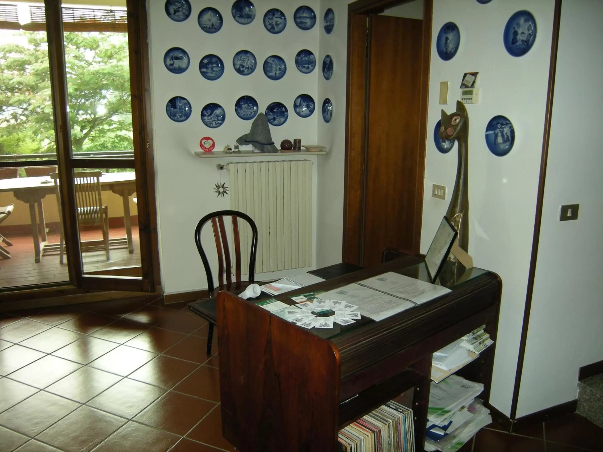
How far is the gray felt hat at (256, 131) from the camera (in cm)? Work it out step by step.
Edges: (236, 142), (274, 142)
True span ≈ 28.1 cm
Span in pixels = 274 − 236 = 38 px
Focal length ≈ 500 px
Depth = focal length × true span ÷ span in pixels = 500 × 28.1 ÷ 38 = 369.7 cm
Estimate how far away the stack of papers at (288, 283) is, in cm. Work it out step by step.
Edges: (263, 291), (315, 275)
True span ≈ 26.1 cm
Span in pixels = √((315 − 263)² + (291 − 275)²) = 54 px
Depth = focal length × true span ÷ span in pixels = 500 × 26.1 ÷ 54 = 241.7 cm
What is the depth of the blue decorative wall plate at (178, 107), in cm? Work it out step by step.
Edges: (178, 96), (178, 122)
True span ≈ 19.4 cm
Span in pixels = 122 − 96 = 26 px
Depth = focal length × true span ÷ span in pixels = 500 × 19.4 ÷ 26 = 373.1 cm
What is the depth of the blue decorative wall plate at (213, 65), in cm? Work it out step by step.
Edges: (211, 54), (211, 80)
True span ≈ 19.6 cm
Span in pixels = 80 − 54 = 26 px
Depth = focal length × true span ÷ span in pixels = 500 × 19.6 ÷ 26 = 376.9 cm
